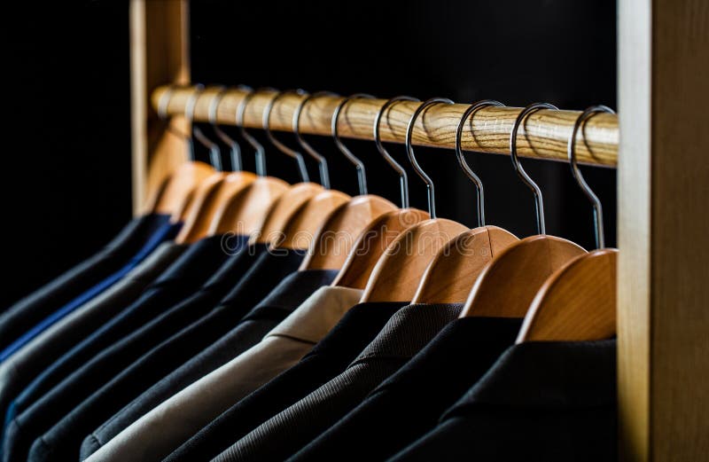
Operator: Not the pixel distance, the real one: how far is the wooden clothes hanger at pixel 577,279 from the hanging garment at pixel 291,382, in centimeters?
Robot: 24.4 cm.
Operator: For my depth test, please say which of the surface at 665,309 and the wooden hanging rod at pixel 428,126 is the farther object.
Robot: The wooden hanging rod at pixel 428,126.
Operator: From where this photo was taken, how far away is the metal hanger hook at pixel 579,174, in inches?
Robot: 37.1 in.
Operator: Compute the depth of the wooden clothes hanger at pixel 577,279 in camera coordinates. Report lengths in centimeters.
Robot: 88.2 cm.
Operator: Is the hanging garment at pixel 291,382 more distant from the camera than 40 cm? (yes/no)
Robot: Yes.
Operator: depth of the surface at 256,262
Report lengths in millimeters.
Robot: 1220 mm.
